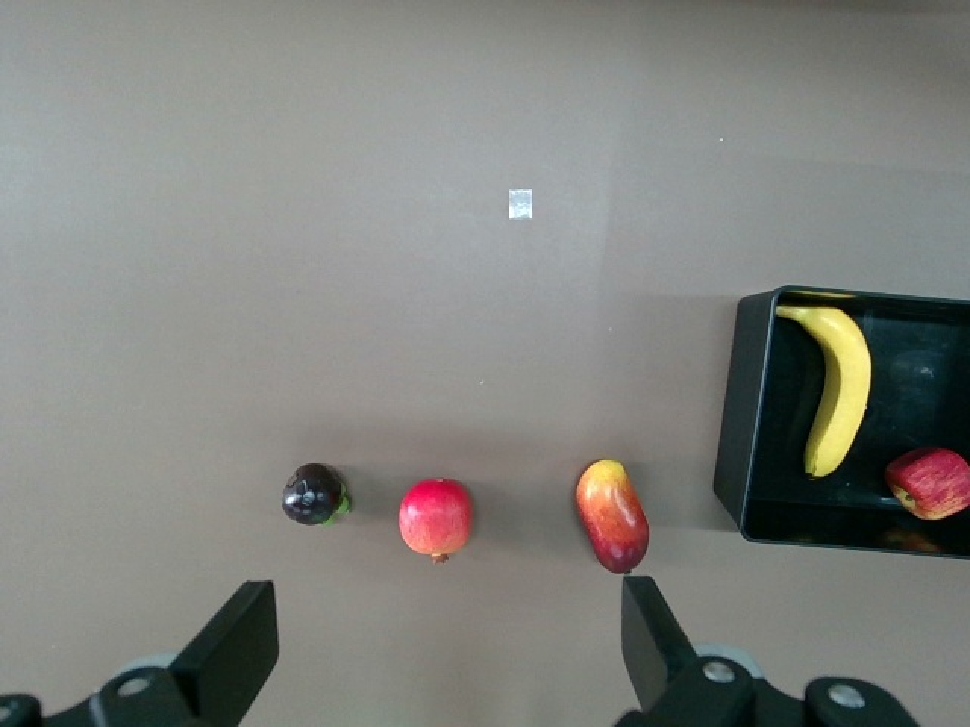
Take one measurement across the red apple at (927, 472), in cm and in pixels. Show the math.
Real size ≈ 7.2 cm
Opposite edges: (927, 447), (927, 518)
Size in the image = 518 − 447 = 71 px
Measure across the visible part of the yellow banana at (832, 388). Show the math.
Real size ≈ 15.6 cm
Opposite edges: (818, 307), (845, 454)
Size in the image = √((845 − 818)² + (454 − 307)²) = 149 px
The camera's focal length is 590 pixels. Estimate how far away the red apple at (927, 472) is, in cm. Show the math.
Distance = focal length × real size / size in the image = 590 × 7.2 / 71 = 59.8 cm
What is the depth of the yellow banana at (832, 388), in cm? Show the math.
Distance = focal length × real size / size in the image = 590 × 15.6 / 149 = 61.8 cm
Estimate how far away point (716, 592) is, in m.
0.662
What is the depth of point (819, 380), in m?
0.630
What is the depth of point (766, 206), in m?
0.607
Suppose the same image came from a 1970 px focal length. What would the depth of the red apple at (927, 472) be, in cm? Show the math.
Distance = focal length × real size / size in the image = 1970 × 7.2 / 71 = 199.8 cm
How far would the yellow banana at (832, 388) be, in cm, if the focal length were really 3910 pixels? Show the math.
Distance = focal length × real size / size in the image = 3910 × 15.6 / 149 = 409.4 cm
